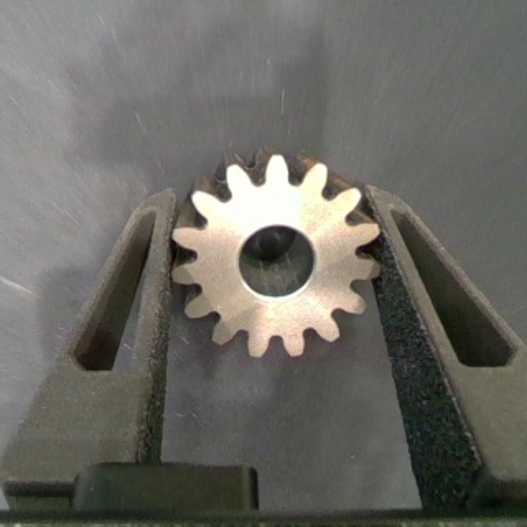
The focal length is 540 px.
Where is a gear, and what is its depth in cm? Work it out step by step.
Position in the image: (279, 264)
Endpoints: (276, 155), (276, 335)
Size in pixels = 335 - 155 = 180 px
Actual size: about 3.8 cm
Distance from the camera = focal length * actual size / size in pixels = 540 * 3.8 / 180 = 11.4 cm
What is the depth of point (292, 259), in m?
0.118
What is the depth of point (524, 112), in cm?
12.9
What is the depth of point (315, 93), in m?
0.127
